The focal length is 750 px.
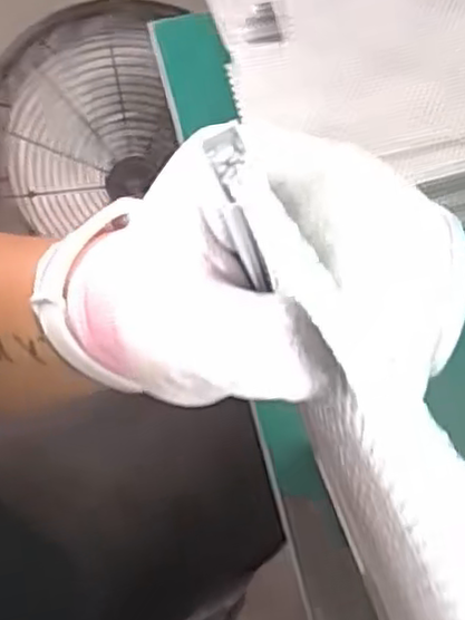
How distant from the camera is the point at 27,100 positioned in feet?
3.367

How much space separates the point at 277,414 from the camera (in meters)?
0.441

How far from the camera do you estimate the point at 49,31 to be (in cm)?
103.4

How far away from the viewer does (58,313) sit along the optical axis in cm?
26.9

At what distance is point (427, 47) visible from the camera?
483 millimetres

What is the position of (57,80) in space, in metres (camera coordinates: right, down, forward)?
(-0.227, -0.303, 1.034)

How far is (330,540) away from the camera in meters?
0.433

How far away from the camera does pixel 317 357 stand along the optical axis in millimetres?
154

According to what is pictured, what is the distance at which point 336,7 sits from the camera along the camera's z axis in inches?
19.91

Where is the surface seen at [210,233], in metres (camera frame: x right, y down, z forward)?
(-0.005, -0.019, 0.192)

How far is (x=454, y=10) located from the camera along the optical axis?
493 mm

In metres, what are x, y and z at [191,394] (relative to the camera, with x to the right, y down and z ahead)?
(-0.010, 0.023, 0.203)
